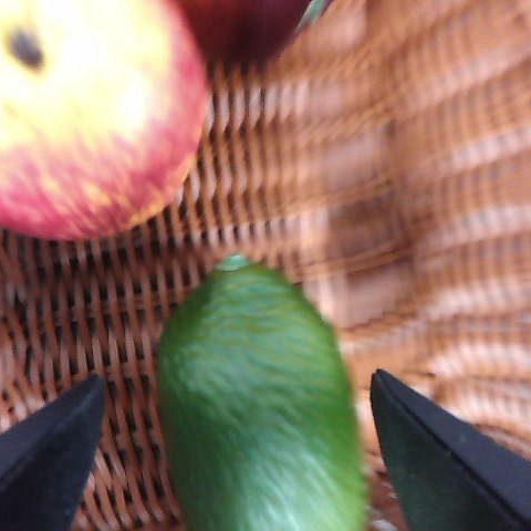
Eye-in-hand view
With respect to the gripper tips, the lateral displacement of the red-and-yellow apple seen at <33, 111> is 43 millimetres left.
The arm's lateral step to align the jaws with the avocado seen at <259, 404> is 4 millimetres right.
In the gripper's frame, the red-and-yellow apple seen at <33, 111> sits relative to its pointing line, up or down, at 65 millimetres up.
